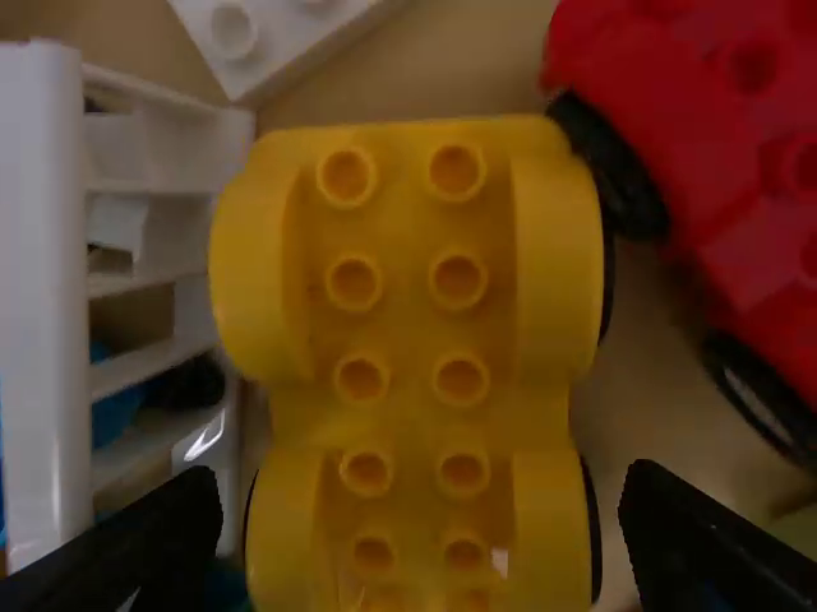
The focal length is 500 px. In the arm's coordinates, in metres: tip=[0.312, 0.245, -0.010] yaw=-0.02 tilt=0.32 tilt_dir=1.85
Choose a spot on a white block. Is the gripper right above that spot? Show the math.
White block: at (282, 31)
Where the gripper would land: (422, 491)
Gap right in the image: about -0.026 m
Gap up in the image: about 0.086 m
Image right, in the arm's axes = (cos(yaw), sin(yaw)) = (cos(-0.02), sin(-0.02)) = (1.000, -0.020)
Image up, in the arm's axes = (-sin(yaw), cos(yaw)) = (0.020, 1.000)
Move = gap right * image right + gap up * image up = -0.026 * (1.000, -0.020) + 0.086 * (0.020, 1.000) = (-0.024, 0.087) m
New position = tip + move = (0.312, 0.245) + (-0.024, 0.087) = (0.288, 0.332) m
Distance to move = sqrt((-0.024)^2 + 0.087^2) = 0.090 m
Lined up (within 0.02 m)? 0.090 >= 0.02, so no
